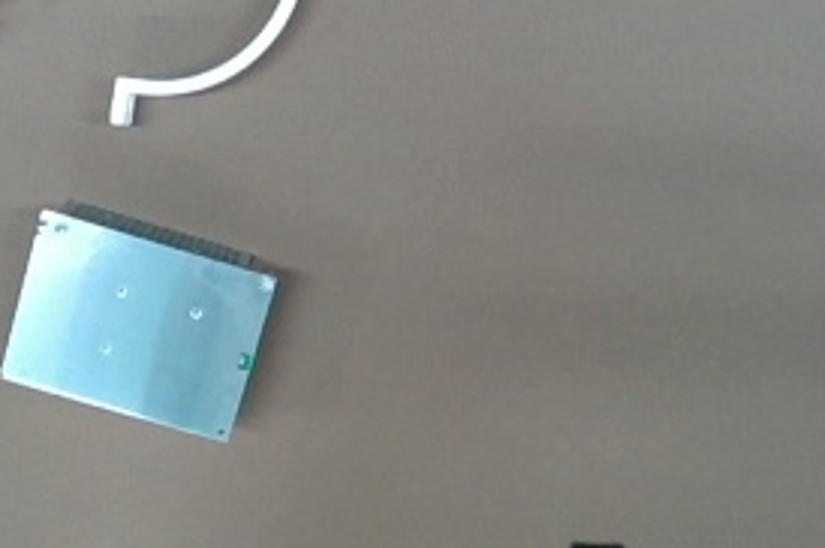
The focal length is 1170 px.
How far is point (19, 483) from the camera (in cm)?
68.7
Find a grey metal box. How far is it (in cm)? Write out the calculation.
Position in the image: (143, 317)
Edges: (25, 286), (257, 353)
Span in the image = √((257 - 25)² + (353 - 286)²) = 241 px
Physical span ≈ 13.0 cm
Depth = focal length × physical span / span in the image = 1170 × 13.0 / 241 = 63.1 cm
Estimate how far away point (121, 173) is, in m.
0.653
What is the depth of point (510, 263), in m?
0.658
